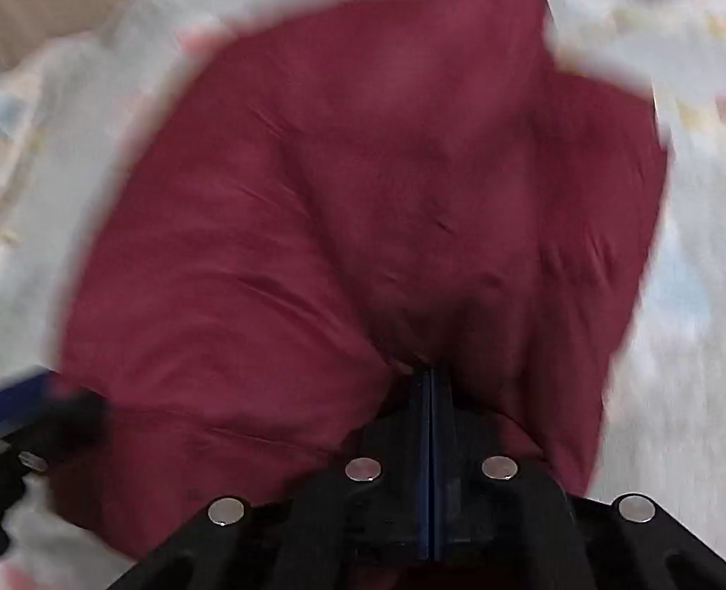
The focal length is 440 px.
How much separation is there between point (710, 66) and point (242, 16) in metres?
0.456

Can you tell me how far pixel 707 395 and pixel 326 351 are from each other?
5.88 inches

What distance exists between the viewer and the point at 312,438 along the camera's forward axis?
0.107 m

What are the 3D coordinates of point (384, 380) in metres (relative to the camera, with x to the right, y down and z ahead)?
(0.005, 0.023, 0.116)

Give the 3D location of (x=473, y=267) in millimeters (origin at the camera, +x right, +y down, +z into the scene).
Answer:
(28, -7, 111)

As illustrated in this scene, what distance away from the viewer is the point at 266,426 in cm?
10.8

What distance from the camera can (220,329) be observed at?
119mm

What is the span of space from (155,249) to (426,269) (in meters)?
0.089

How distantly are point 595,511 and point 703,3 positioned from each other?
0.349 m

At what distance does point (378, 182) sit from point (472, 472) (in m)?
0.082

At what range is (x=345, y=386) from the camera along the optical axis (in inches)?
4.47

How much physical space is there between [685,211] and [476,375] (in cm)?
14.8

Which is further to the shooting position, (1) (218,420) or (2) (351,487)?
(1) (218,420)

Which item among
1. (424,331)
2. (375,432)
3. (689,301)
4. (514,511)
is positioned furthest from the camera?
(689,301)

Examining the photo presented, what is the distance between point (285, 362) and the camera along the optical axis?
11.4 cm

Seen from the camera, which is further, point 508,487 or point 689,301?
point 689,301

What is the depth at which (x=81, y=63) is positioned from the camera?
523 millimetres

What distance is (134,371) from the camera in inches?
4.75

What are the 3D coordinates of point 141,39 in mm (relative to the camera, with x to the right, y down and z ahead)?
(-303, -320, 451)

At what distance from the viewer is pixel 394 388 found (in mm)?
116

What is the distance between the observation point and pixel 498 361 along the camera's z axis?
0.352ft

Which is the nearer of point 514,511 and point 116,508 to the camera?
point 514,511

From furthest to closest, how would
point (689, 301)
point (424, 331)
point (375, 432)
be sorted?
point (689, 301)
point (424, 331)
point (375, 432)
